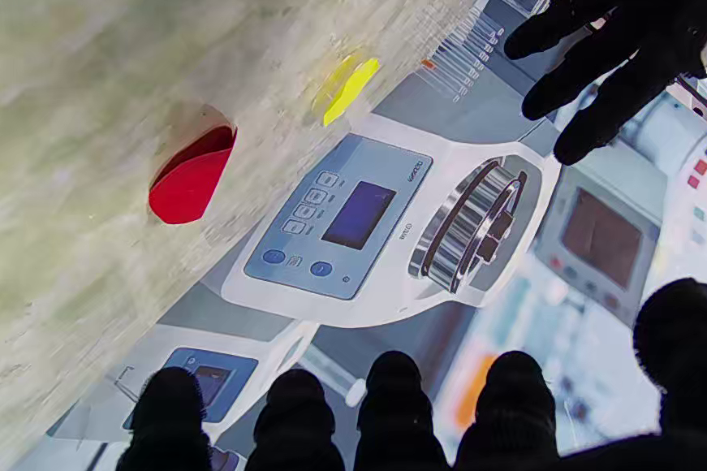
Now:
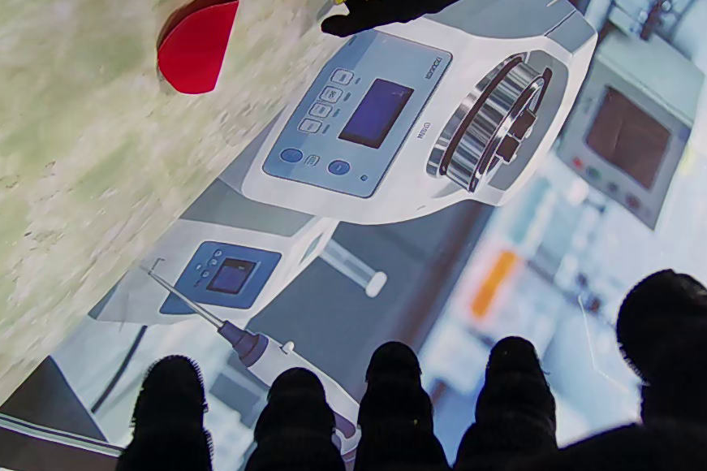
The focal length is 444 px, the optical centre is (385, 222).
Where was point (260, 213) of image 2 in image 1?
[239, 317]
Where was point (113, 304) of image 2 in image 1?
[73, 418]
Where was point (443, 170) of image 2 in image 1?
[425, 271]
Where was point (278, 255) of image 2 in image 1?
[254, 362]
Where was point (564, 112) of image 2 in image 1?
[540, 213]
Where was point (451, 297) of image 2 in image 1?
[434, 406]
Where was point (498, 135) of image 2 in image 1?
[478, 235]
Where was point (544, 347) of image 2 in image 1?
hidden
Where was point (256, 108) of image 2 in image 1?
[241, 217]
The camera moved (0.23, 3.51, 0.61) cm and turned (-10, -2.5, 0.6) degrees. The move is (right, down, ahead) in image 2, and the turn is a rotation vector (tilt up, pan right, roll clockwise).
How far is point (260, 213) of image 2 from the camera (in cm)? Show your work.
In image 1: (239, 317)
Lens distortion: small
Without the rotation = (239, 317) rotated by (10, 2.5, -0.6) degrees = (264, 239)
Parallax in y = 239 - 213 = 26 px
Pixels from centre = 239 - 222 = 17 px
Depth = (focal length * move down - pixels from centre * move ahead) / parallax = (444 * 3.51 - 17 * 0.61) / 26 = (1558.44 - 10.37) / 26 = 1548.07 / 26 = 59.5 cm
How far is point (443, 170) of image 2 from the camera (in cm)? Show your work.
In image 1: (425, 271)
Lens distortion: small
Without the rotation = (425, 271) rotated by (10, 2.5, -0.6) degrees = (445, 193)
Parallax in y = 193 - 170 = 23 px
Pixels from centre = 193 - 222 = -29 px
Depth = (focal length * move down - pixels from centre * move ahead) / parallax = (444 * 3.51 - (-29) * 0.61) / 23 = (1558.44 - (-17.69)) / 23 = 1576.13 / 23 = 68.5 cm
